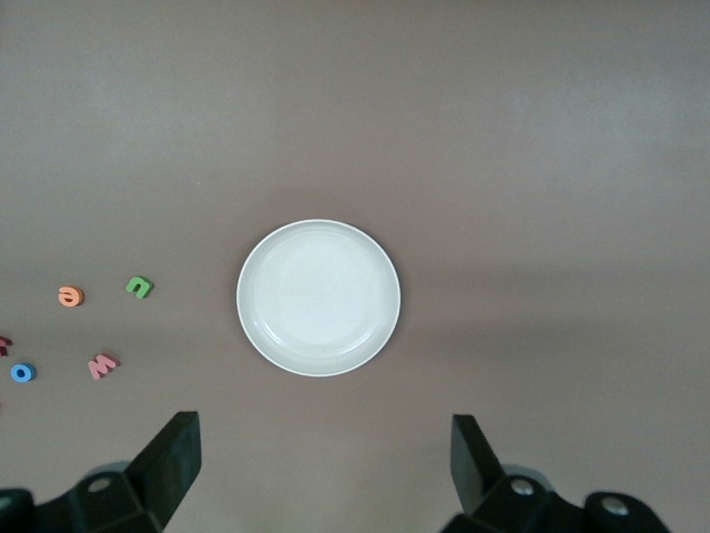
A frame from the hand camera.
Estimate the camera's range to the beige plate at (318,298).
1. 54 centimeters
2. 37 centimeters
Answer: 1
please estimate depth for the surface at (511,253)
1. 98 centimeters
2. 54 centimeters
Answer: 2
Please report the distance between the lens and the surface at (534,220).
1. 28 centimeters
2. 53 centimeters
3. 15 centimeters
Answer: 2
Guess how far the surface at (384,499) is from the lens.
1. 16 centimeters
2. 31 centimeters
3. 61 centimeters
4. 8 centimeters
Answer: 3
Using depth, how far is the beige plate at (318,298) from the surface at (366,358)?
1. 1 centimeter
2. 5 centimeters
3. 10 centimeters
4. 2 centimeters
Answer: 3
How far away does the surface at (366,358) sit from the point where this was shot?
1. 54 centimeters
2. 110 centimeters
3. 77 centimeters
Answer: 1
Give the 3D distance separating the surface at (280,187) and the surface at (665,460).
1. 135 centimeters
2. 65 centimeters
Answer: 2
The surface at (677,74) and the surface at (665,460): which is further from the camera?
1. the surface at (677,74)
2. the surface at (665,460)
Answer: 2
